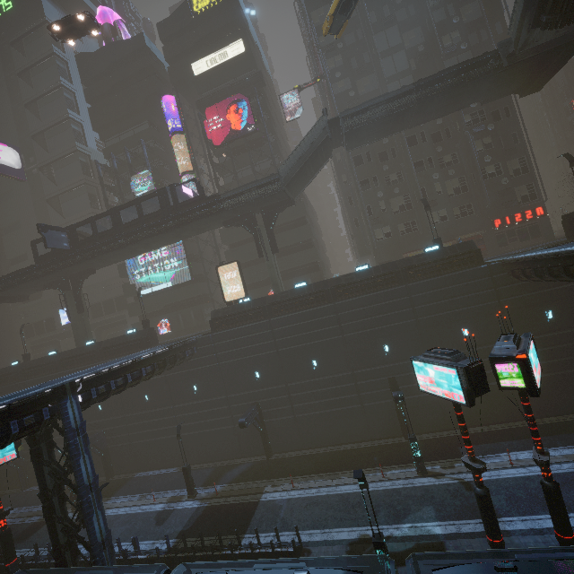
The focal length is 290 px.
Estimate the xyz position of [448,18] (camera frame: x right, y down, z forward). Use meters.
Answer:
(17.37, -28.82, 30.80)

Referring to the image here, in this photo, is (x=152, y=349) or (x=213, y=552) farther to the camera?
(x=152, y=349)

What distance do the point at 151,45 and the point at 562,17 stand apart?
1883 inches

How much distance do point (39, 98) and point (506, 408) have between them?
80384 mm

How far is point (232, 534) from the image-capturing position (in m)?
17.9

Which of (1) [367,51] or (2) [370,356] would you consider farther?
(1) [367,51]

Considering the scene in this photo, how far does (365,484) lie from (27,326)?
65395 millimetres

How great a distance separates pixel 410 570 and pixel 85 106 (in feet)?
244

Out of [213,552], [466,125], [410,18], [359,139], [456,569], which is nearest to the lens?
[456,569]

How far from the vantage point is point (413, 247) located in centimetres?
3344

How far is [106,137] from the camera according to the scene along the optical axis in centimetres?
4381

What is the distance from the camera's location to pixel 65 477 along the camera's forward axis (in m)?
15.1

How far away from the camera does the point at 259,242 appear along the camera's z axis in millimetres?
29750

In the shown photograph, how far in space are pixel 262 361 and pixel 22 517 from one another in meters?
26.7

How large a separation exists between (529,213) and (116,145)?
180 feet

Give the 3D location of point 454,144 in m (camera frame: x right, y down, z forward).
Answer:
(18.80, -15.97, 32.25)

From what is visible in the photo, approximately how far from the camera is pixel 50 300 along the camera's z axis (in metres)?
51.1

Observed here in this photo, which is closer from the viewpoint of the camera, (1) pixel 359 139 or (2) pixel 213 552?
(2) pixel 213 552

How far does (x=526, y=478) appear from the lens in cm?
1627

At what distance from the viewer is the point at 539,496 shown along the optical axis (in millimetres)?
14953

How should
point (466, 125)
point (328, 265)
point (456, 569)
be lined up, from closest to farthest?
point (456, 569), point (466, 125), point (328, 265)

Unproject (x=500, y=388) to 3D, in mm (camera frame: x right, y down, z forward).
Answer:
(7861, 3741, 10547)

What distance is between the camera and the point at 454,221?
31062mm
